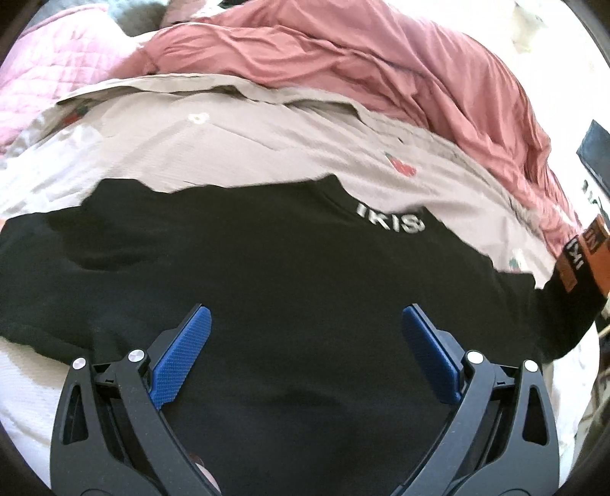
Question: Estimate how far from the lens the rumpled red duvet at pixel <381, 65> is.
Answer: 38.1 cm

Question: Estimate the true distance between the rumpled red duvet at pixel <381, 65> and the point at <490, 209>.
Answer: 38.7 cm

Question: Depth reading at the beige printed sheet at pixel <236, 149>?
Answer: 25.1 cm

